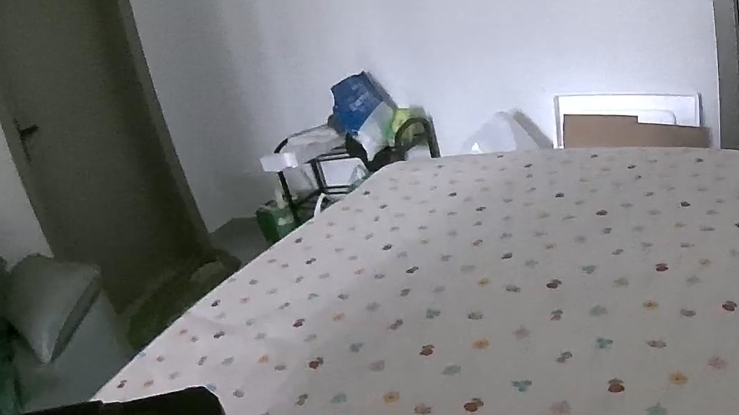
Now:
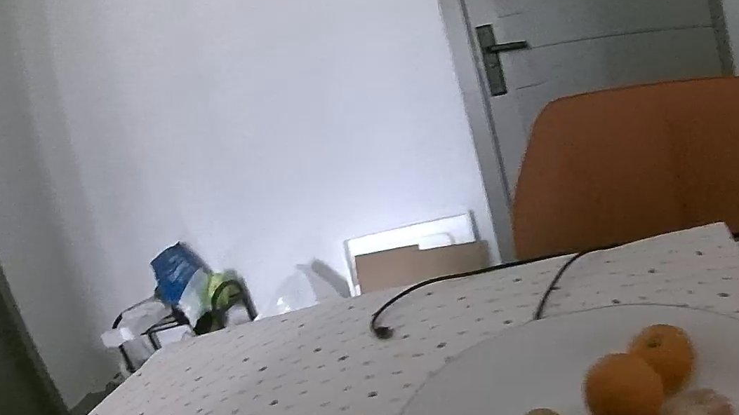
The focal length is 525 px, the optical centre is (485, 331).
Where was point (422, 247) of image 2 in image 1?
[641, 120]
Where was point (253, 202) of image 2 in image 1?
[455, 41]
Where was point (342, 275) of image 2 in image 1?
[546, 133]
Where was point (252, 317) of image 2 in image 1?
[434, 160]
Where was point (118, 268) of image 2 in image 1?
[287, 95]
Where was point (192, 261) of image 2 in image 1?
[376, 93]
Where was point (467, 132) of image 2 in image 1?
[707, 11]
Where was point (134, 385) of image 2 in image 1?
[361, 206]
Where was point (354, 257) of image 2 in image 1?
[562, 115]
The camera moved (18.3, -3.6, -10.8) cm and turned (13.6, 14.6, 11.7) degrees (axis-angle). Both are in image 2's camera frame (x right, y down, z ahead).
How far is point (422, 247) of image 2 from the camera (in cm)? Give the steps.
In image 1: (641, 120)
Lens distortion: too large to triangulate
Estimated depth ≈ 172.3 cm
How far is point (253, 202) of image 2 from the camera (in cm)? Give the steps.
In image 1: (455, 41)
Lens distortion: too large to triangulate
Estimated depth ≈ 173.6 cm
